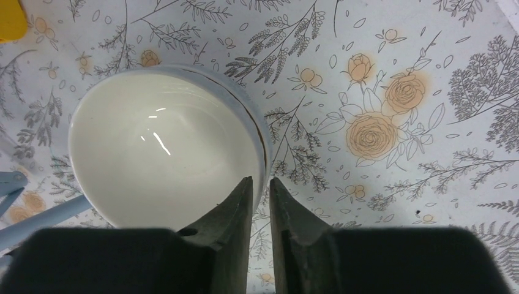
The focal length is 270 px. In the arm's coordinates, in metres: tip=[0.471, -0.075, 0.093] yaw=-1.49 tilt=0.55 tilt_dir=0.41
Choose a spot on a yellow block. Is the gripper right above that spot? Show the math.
Yellow block: pixel (13, 24)
Spot straight below the gripper: (263, 176)
Offset right in the image ≈ -0.228 m
Offset up in the image ≈ 0.094 m
Image right, in the arm's axes = (cos(yaw), sin(yaw)) = (cos(-1.49), sin(-1.49)) = (0.081, -0.997)
Image up, in the arm's axes = (-sin(yaw), cos(yaw)) = (0.997, 0.081)
Move = offset right × image right + offset up × image up = -0.228 × (0.081, -0.997) + 0.094 × (0.997, 0.081) = (0.075, 0.235) m
Target = tip + move = (0.471, -0.075) + (0.075, 0.235) = (0.546, 0.160) m
Distance to move = √(0.075² + 0.235²) = 0.247 m
Lined up (within 0.02 m)? 0.247 ≥ 0.02, so no
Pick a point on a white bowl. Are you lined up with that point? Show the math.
White bowl: pixel (168, 142)
Spot straight below the gripper: (263, 176)
Offset right in the image ≈ -0.075 m
Offset up in the image ≈ 0.009 m
Image right, in the arm's axes = (cos(yaw), sin(yaw)) = (cos(-1.49), sin(-1.49)) = (0.081, -0.997)
Image up, in the arm's axes = (-sin(yaw), cos(yaw)) = (0.997, 0.081)
Move = offset right × image right + offset up × image up = -0.075 × (0.081, -0.997) + 0.009 × (0.997, 0.081) = (0.003, 0.076) m
Target = tip + move = (0.471, -0.075) + (0.003, 0.076) = (0.474, 0.001) m
Distance to move = √(0.003² + 0.076²) = 0.076 m
Lined up (within 0.02 m)? 0.076 ≥ 0.02, so no
